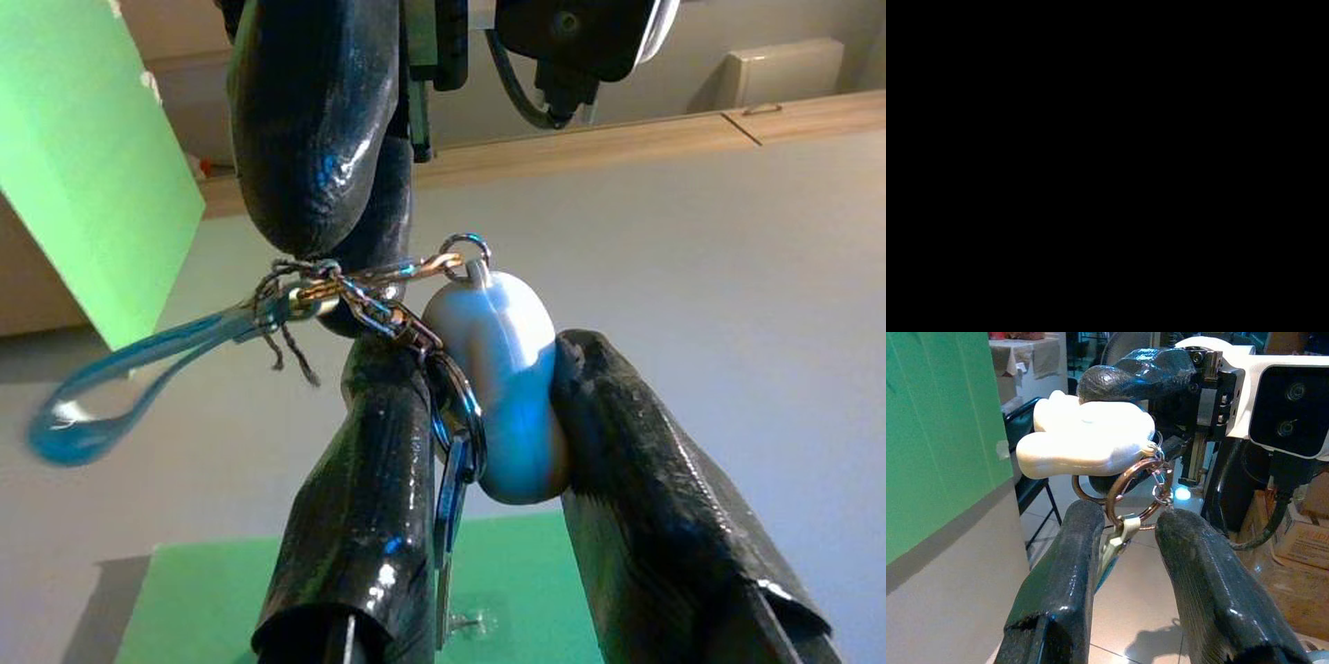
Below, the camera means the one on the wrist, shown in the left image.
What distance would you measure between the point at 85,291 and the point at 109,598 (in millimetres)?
373

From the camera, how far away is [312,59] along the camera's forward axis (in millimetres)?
73

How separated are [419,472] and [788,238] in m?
0.90

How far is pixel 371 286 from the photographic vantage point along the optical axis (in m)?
0.09

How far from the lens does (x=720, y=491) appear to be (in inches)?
2.43

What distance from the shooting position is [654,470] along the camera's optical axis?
0.208 ft

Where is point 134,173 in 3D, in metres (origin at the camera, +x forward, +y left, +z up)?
(0.829, 0.443, 0.227)

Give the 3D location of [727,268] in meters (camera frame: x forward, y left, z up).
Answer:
(0.763, -0.407, 0.080)

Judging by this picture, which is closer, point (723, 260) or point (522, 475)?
point (522, 475)

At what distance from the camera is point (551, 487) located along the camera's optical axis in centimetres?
7.9

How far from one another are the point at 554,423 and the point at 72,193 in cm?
80.4

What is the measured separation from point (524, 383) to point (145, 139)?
95.7 centimetres

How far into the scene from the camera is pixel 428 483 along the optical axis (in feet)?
0.21

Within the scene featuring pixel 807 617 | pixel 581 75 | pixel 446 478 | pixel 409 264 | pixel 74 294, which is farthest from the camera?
pixel 74 294

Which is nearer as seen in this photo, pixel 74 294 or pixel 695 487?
pixel 695 487

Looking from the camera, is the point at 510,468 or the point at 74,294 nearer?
the point at 510,468

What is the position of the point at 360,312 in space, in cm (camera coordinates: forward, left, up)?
(8.9, 1.2, 0.2)

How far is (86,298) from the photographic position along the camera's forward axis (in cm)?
70.4

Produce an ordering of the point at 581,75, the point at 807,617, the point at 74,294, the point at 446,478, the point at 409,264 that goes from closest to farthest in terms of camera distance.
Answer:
the point at 807,617 → the point at 446,478 → the point at 409,264 → the point at 581,75 → the point at 74,294

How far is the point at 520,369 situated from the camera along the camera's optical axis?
8.4 cm

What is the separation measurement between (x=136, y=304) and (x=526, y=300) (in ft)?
2.72

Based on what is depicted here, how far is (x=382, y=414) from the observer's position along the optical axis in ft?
0.23

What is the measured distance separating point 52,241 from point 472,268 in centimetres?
73.5
